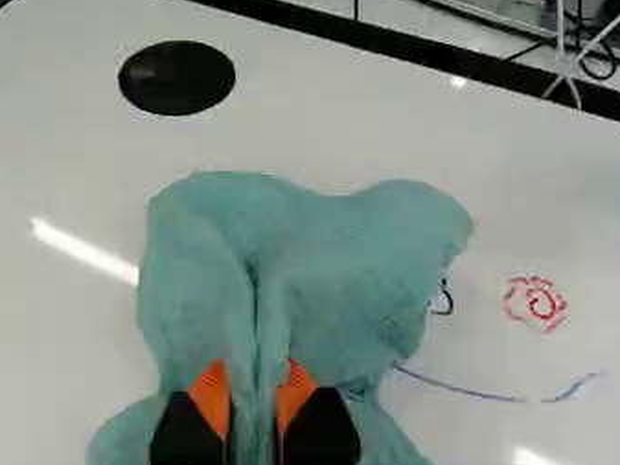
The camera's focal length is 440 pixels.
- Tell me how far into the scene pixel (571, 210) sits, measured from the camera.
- Roughly 310 mm.
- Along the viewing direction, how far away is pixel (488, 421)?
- Roughly 218 mm.
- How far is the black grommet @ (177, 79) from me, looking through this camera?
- Roughly 347 mm.
